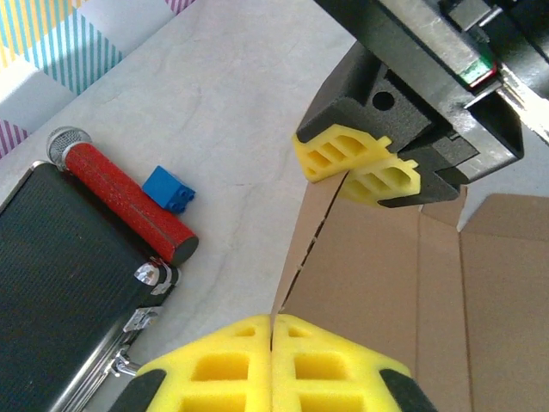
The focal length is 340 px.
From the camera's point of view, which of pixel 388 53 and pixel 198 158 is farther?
pixel 198 158

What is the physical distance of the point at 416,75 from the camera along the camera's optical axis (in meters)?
0.08

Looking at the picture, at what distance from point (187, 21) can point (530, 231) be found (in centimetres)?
44.5

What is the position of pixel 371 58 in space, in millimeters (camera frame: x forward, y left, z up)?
(106, -30, 47)

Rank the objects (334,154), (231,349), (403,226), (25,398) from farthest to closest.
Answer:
1. (25,398)
2. (403,226)
3. (334,154)
4. (231,349)

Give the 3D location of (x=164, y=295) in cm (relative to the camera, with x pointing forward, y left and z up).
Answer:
(33.7, 11.0, -9.0)

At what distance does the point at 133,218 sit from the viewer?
0.34 meters

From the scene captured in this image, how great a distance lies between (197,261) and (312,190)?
23.7 centimetres

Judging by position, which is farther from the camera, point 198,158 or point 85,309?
point 198,158

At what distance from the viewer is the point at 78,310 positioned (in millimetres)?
304

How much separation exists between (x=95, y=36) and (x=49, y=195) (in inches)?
8.37

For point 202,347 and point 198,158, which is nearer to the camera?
point 202,347

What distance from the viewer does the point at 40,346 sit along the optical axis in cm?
30.7

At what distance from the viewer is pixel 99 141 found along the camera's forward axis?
16.87 inches

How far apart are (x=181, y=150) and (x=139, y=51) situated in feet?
0.55

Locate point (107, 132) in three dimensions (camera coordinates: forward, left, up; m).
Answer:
(0.429, 0.215, 0.095)

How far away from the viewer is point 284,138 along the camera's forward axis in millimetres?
362

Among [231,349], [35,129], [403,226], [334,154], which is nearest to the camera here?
[231,349]

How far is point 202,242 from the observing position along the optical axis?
1.181 feet

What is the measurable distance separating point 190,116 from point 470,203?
1.016ft

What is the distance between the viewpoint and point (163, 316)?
13.88 inches

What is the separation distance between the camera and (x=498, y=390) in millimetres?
220

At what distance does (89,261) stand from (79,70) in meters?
0.28
